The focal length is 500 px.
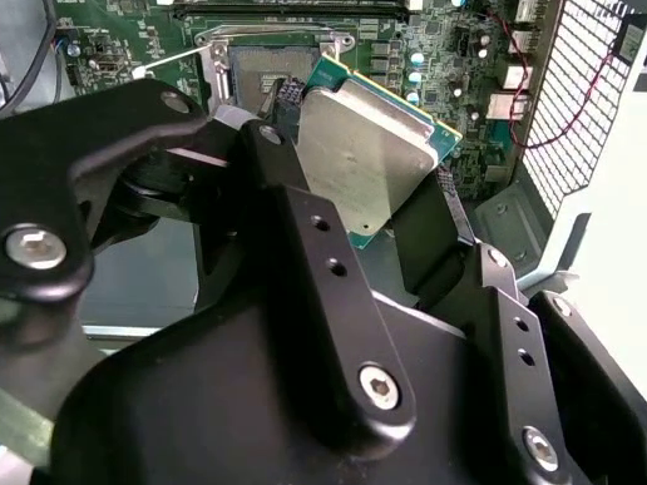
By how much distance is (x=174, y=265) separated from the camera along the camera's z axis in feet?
1.086

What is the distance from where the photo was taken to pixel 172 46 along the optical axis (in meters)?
0.325

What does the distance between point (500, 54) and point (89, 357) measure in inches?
12.26

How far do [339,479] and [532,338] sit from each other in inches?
2.16

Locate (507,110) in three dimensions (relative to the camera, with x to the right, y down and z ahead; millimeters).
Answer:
(115, -83, 312)

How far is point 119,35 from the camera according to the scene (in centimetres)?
32.2

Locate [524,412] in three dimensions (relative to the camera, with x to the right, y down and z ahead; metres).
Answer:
(0.032, 0.027, 0.078)

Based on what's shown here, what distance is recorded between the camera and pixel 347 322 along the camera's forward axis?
7.4 centimetres

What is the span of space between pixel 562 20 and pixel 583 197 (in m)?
0.109

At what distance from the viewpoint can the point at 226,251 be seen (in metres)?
0.108

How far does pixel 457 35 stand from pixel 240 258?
270mm

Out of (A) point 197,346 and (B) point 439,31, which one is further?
(B) point 439,31

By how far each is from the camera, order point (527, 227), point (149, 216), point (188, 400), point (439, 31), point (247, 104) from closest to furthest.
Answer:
point (188, 400) → point (149, 216) → point (527, 227) → point (439, 31) → point (247, 104)

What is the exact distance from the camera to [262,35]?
12.45 inches

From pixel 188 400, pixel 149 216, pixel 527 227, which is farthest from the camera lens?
pixel 527 227

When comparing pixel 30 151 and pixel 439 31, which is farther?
pixel 439 31

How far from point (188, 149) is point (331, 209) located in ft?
0.111

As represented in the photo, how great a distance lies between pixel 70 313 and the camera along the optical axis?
0.065 m

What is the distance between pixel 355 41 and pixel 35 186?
0.926ft

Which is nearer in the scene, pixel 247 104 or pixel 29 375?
pixel 29 375

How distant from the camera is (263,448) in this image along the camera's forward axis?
61 mm

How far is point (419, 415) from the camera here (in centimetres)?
7.6

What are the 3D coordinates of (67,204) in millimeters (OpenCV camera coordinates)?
(-36, -5, 69)
